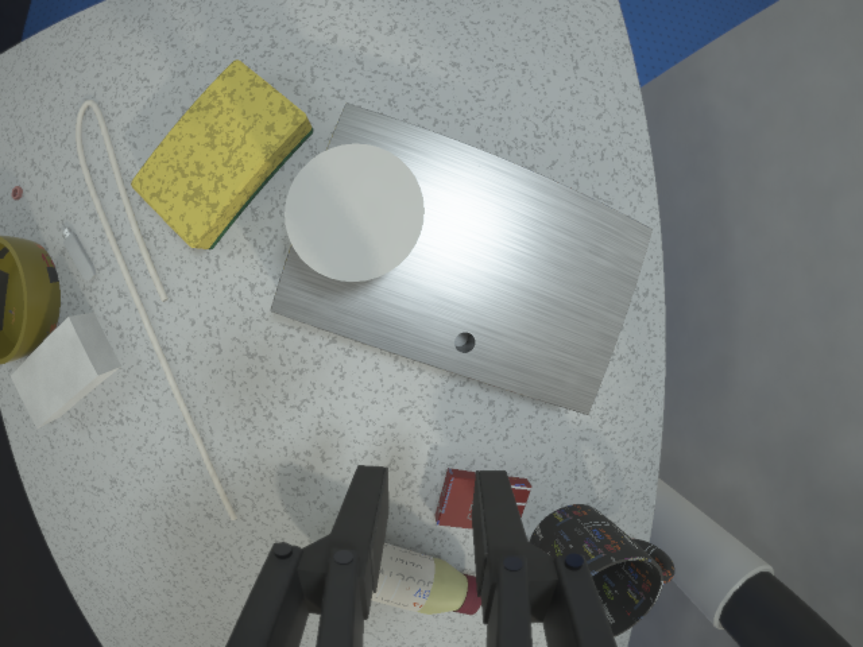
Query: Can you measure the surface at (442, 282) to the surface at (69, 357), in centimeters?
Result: 25 centimetres
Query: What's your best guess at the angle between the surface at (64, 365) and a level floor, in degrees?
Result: 0°
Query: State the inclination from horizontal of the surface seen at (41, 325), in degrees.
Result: 87°
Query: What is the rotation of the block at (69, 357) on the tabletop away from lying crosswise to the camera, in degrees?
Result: 30°
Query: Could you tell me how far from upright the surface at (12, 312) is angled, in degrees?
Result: 90°
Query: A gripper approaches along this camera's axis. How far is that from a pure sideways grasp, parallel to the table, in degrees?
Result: 81°
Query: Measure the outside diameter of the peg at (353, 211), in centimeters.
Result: 5 centimetres
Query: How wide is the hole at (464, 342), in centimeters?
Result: 1 centimetre
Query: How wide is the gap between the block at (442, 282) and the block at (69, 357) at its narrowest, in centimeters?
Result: 13 centimetres
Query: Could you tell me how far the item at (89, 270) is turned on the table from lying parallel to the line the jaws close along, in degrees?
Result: 51°
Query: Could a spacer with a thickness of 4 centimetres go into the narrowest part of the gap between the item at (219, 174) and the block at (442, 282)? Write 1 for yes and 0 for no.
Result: 0
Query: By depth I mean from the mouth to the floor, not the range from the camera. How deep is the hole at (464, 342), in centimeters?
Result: 2 centimetres
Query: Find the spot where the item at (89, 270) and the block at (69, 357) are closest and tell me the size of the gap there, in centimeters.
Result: 2 centimetres
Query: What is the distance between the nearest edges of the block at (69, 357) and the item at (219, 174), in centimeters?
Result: 9 centimetres
